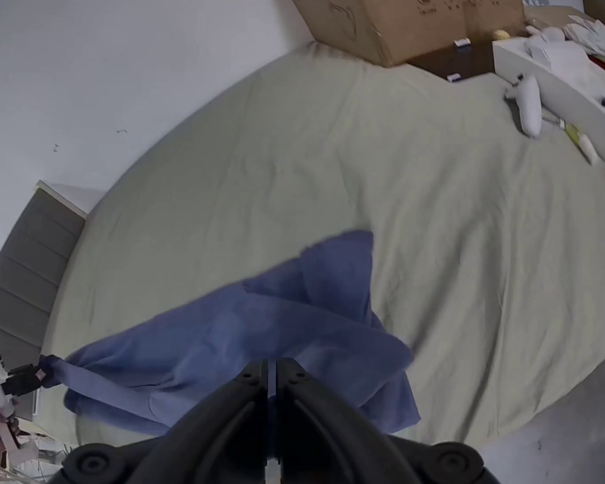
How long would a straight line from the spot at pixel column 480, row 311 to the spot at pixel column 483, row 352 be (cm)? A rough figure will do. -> approx. 3 centimetres
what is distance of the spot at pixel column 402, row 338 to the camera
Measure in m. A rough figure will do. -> approx. 0.20 metres
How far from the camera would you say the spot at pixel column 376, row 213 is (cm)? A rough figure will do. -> approx. 27 centimetres
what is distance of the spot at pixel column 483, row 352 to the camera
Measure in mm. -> approx. 160 millimetres
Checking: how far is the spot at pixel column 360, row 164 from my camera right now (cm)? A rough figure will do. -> approx. 32 centimetres
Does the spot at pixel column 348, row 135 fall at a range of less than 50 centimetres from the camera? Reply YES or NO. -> YES
